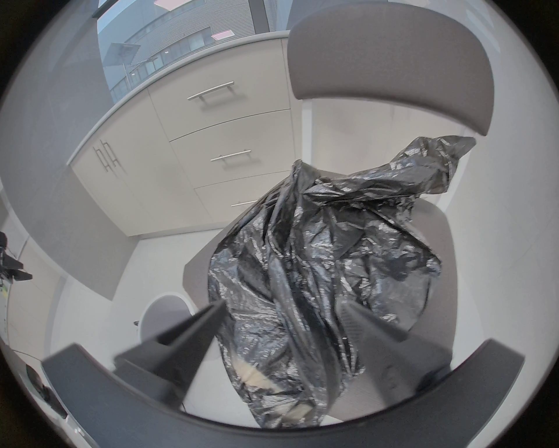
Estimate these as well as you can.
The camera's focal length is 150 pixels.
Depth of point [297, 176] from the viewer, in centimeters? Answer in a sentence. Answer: From the lens, point [297, 176] is about 19.5 cm away.
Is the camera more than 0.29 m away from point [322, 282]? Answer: Nope
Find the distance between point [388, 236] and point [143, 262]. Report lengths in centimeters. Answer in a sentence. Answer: The straight-line distance between point [388, 236] and point [143, 262] is 123.0 cm.
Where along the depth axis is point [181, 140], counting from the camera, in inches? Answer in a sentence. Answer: Measured from the camera, point [181, 140] is 17.4 in away.
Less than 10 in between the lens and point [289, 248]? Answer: Yep
